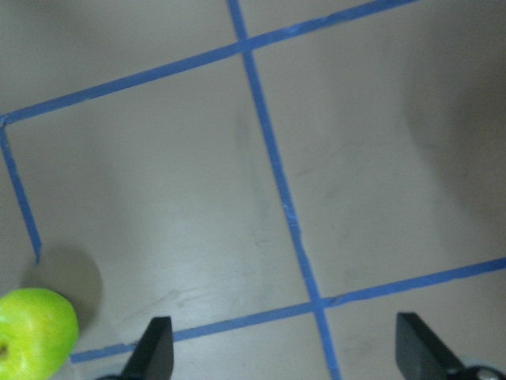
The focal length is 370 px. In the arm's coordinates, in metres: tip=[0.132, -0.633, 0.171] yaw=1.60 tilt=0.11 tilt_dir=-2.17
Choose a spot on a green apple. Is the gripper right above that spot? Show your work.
Green apple: pixel (39, 330)
Where the gripper would land: (286, 245)
Gap right in the image ≈ -0.203 m
Gap up in the image ≈ -0.060 m
Image right, in the arm's axes = (cos(yaw), sin(yaw)) = (cos(1.60), sin(1.60)) = (-0.029, 1.000)
Image up, in the arm's axes = (-sin(yaw), cos(yaw)) = (-1.000, -0.029)
Move = gap right × image right + gap up × image up = -0.203 × (-0.029, 1.000) + (-0.060) × (-1.000, -0.029) = (0.066, -0.201) m
Goal = tip + move = (0.132, -0.633) + (0.066, -0.201) = (0.198, -0.834) m
Distance to move = √(0.066² + (-0.201)²) = 0.212 m
Lined up (within 0.02 m)? 0.212 ≥ 0.02, so no
